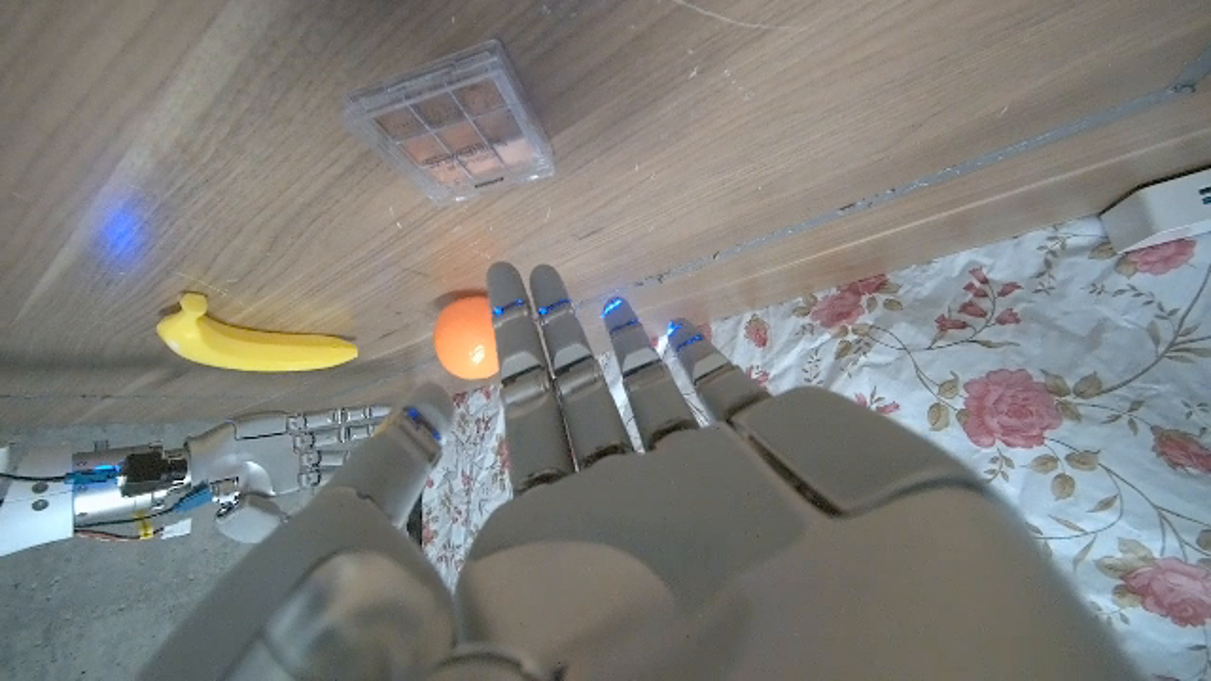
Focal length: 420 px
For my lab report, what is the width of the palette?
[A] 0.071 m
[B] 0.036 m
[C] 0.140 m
A
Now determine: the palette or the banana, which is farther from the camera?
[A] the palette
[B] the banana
B
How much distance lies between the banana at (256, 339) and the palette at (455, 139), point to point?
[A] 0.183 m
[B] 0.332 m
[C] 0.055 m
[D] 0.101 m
B
